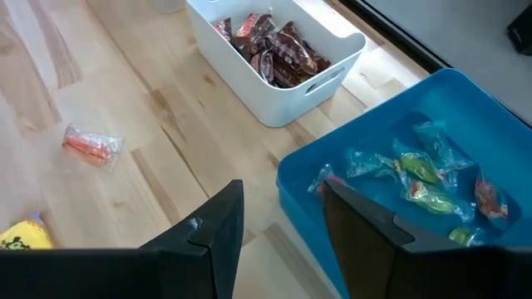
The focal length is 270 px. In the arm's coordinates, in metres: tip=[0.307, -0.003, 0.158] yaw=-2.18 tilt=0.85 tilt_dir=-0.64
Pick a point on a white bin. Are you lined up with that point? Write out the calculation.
White bin: pixel (278, 105)
Where the gripper would land, going straight down: (270, 250)
Gap right in the image ≈ 0.006 m
Gap up in the image ≈ 0.135 m
Image right, in the arm's axes = (cos(yaw), sin(yaw)) = (cos(-2.18), sin(-2.18)) = (-0.572, -0.820)
Image up, in the arm's axes = (-sin(yaw), cos(yaw)) = (0.820, -0.572)
Move = gap right * image right + gap up * image up = 0.006 * (-0.572, -0.820) + 0.135 * (0.820, -0.572) = (0.107, -0.082) m
Goal = tip + move = (0.307, -0.003) + (0.107, -0.082) = (0.414, -0.085) m
Distance to move = sqrt(0.107^2 + (-0.082)^2) = 0.135 m
Lined up (within 0.02 m)? 0.135 >= 0.02, so no
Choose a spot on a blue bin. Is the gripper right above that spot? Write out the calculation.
Blue bin: pixel (488, 134)
Where the gripper would land, going straight down: (270, 250)
Gap right in the image ≈ 0.250 m
Gap up in the image ≈ 0.124 m
Image right, in the arm's axes = (cos(yaw), sin(yaw)) = (cos(-2.18), sin(-2.18)) = (-0.572, -0.820)
Image up, in the arm's axes = (-sin(yaw), cos(yaw)) = (0.820, -0.572)
Move = gap right * image right + gap up * image up = 0.250 * (-0.572, -0.820) + 0.124 * (0.820, -0.572) = (-0.041, -0.276) m
Goal = tip + move = (0.307, -0.003) + (-0.041, -0.276) = (0.266, -0.279) m
Distance to move = sqrt((-0.041)^2 + (-0.276)^2) = 0.279 m
Lined up (within 0.02 m)? 0.279 >= 0.02, so no
